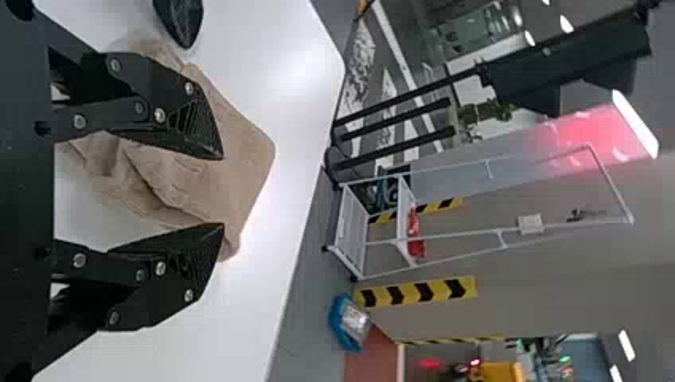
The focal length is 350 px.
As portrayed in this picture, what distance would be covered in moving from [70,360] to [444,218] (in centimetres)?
230.5

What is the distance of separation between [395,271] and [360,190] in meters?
0.81

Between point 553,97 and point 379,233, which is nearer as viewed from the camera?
point 553,97

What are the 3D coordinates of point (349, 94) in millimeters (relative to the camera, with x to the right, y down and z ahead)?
(62, -883, 3219)

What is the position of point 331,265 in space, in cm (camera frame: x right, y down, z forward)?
(-7.0, 48.8, 223.6)

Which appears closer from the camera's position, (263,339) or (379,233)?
(263,339)

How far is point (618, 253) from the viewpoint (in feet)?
5.59

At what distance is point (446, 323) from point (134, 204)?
2384mm

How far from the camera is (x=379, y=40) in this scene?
15.456 ft

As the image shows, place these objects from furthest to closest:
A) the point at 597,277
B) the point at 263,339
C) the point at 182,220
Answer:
the point at 597,277, the point at 263,339, the point at 182,220

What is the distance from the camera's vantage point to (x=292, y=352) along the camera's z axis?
5.588 ft

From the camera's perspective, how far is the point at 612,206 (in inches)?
73.62

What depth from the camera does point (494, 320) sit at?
7.291 ft

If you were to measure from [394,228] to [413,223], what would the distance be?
14.17 inches

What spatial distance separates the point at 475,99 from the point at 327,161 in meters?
9.12

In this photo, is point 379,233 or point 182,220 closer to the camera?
point 182,220

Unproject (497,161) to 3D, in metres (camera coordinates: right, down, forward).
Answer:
(1.097, -0.198, 2.442)

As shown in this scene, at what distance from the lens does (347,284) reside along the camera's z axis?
7.718ft

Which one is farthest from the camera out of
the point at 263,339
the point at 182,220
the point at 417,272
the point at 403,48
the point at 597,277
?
the point at 403,48

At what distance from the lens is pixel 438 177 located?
2638 millimetres

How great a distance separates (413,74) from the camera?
6.24 m

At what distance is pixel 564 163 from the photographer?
2196 mm

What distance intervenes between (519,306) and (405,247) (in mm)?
773
